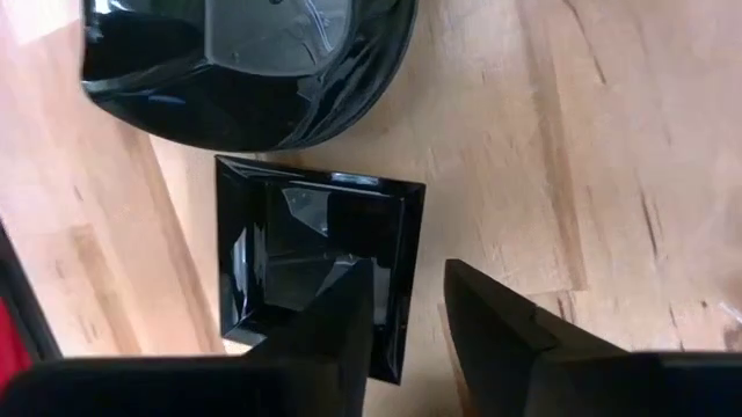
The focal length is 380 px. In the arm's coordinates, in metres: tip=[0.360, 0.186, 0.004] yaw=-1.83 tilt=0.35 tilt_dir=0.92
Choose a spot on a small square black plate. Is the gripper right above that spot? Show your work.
Small square black plate: pixel (310, 221)
Going straight down, the gripper lands at: (418, 267)
Offset right in the picture ≈ -0.034 m
Offset up in the picture ≈ 0.013 m
Picture right, in the arm's axes = (cos(yaw), sin(yaw)) = (cos(-1.83), sin(-1.83)) = (-0.256, -0.967)
Picture up, in the arm's axes = (-sin(yaw), cos(yaw)) = (0.967, -0.256)
Move = offset right × picture right + offset up × picture up = -0.034 × (-0.256, -0.967) + 0.013 × (0.967, -0.256) = (0.021, 0.030) m
Goal = tip + move = (0.360, 0.186) + (0.021, 0.030) = (0.381, 0.216) m
Length of the move = √(0.021² + 0.030²) = 0.037 m
Lined up (within 0.02 m)? 0.037 ≥ 0.02, so no
